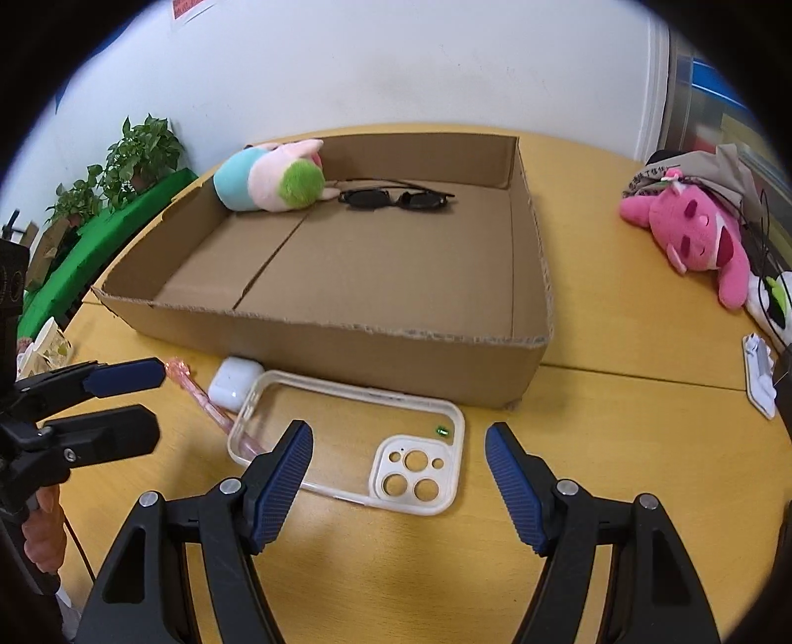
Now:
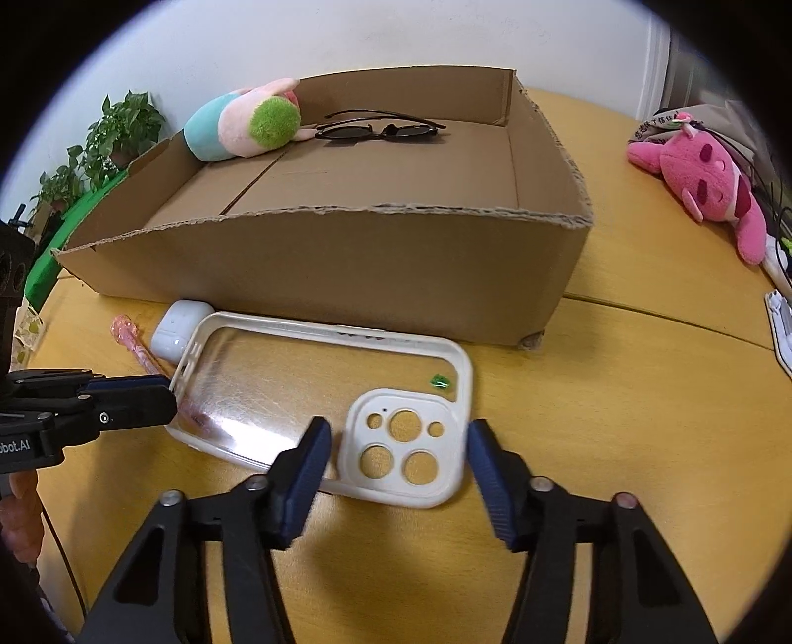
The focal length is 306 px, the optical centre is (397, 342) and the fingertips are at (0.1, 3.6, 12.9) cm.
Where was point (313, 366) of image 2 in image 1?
[348, 416]
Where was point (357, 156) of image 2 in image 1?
[376, 224]
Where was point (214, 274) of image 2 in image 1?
[260, 339]
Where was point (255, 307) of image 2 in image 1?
[299, 368]
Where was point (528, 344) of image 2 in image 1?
[509, 407]
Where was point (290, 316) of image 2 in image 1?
[329, 378]
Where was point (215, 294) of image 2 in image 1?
[263, 354]
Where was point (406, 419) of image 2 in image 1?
[416, 456]
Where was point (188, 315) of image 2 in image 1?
[242, 372]
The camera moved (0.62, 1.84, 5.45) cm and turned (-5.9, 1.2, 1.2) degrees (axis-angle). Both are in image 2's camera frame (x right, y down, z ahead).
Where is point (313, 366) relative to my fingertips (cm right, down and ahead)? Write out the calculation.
In image 1: (348, 416)
Lens distortion: small
Without the rotation = (348, 416) rotated by (5.9, -1.2, -1.2) degrees = (344, 385)
Shift in x = 344 - 313 = 31 px
Pixels from centre = 344 - 397 = -53 px
Depth = (focal length * move right - pixels from centre * move ahead) / shift = (306 * 0.62 - (-53) * 5.45) / 31 = (189.72 - (-288.85)) / 31 = 478.57 / 31 = 15.4 cm
Right of the camera ≈ -4.4 cm
Down from the camera ≈ 1.3 cm
From the fingertips = (right, down, depth) - fingertips = (-4.4, 1.3, 15.4) - (0.1, 3.6, 12.9) = (-4.5, -2.3, 2.5) cm
Between the fingers? no
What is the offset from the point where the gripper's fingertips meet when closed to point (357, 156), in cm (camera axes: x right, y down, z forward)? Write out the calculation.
In image 1: (376, 224)
Lens distortion: too large to triangulate
Depth by eye ≈ 26.6 cm
Right of the camera ≈ -4.0 cm
Down from the camera ≈ -18.7 cm
From the fingertips = (right, down, depth) - fingertips = (-4.0, -18.7, 26.6) - (0.1, 3.6, 12.9) = (-4.1, -22.3, 13.7) cm
Between the fingers? no
